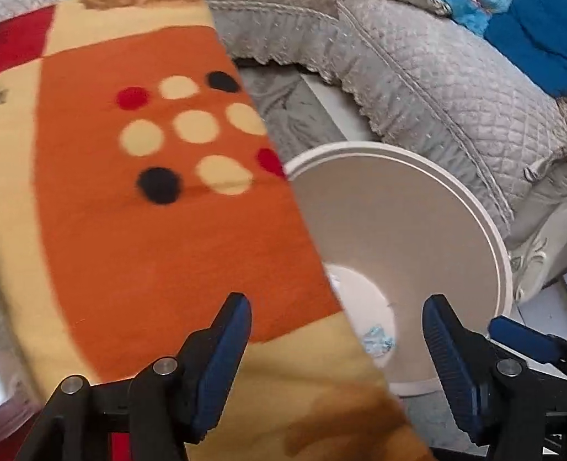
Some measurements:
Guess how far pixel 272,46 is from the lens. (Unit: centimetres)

101cm or so.

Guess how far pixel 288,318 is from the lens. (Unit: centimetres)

17cm or so.

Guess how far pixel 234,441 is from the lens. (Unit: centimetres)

14cm or so.

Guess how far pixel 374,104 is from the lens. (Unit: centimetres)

90cm or so.

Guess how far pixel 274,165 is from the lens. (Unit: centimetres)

23cm or so.

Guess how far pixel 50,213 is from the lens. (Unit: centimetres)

18cm or so.

